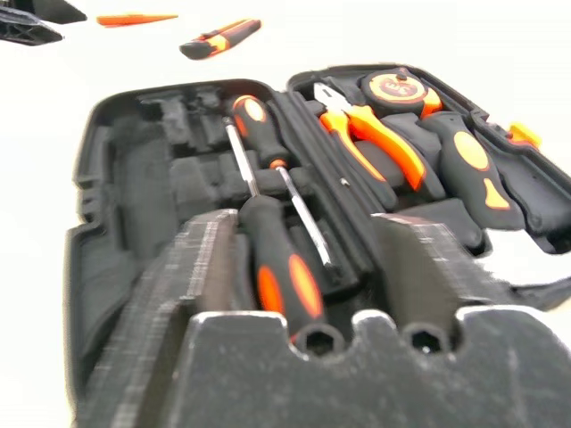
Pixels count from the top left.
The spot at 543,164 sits twenty-three centimetres from the camera.
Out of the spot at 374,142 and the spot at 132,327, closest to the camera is the spot at 132,327.
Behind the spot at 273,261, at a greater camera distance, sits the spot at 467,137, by seven centimetres.
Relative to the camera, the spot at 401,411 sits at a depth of five centimetres.
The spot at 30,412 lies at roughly fourteen centimetres from the camera.
